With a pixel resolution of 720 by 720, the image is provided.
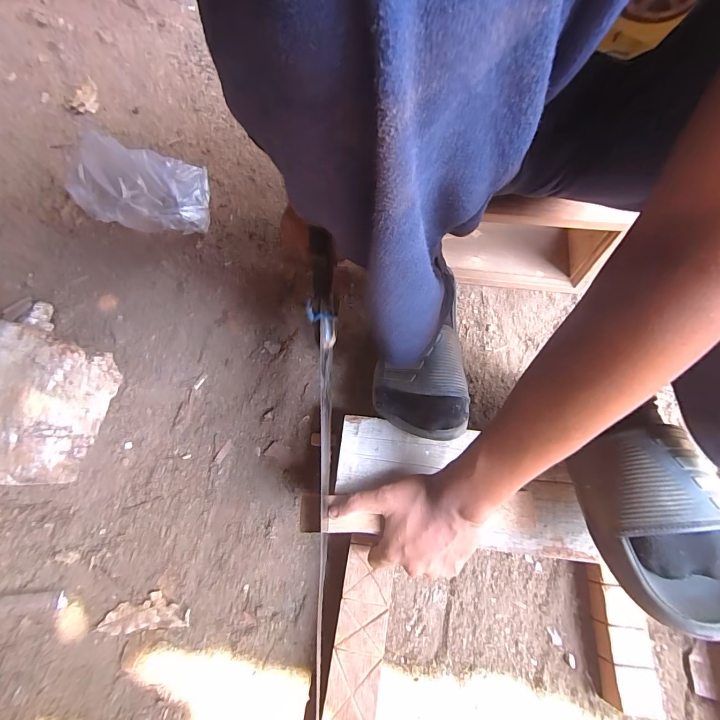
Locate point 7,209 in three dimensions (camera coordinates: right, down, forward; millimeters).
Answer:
(-682, -292, 718)

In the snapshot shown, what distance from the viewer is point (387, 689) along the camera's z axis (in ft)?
1.270

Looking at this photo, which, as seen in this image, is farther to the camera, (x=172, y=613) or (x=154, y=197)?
(x=154, y=197)

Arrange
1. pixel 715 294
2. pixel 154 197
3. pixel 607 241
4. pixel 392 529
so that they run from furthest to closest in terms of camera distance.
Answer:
1. pixel 154 197
2. pixel 607 241
3. pixel 392 529
4. pixel 715 294

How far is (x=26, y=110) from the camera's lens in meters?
0.836

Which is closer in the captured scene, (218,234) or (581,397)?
(581,397)

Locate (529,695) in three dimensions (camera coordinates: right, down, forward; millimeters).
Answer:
(172, 342, 378)

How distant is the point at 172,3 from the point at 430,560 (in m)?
1.398

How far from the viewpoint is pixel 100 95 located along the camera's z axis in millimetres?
839

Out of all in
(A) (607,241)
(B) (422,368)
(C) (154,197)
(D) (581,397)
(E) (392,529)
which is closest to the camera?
(D) (581,397)

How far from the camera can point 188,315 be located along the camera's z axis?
58.3 cm

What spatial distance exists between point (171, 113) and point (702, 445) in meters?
1.039

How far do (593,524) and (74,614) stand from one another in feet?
1.820

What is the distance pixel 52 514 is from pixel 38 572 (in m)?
0.064

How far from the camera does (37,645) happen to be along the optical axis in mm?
407

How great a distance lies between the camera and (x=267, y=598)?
1.393 ft

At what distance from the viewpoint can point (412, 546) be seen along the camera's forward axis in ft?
1.075

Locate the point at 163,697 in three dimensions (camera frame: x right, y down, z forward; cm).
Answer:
(-20.8, 35.7, 39.2)

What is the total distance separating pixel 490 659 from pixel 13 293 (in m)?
0.870

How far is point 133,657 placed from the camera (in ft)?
1.324

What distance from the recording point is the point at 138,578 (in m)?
0.434

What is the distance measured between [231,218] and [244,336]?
0.836 ft
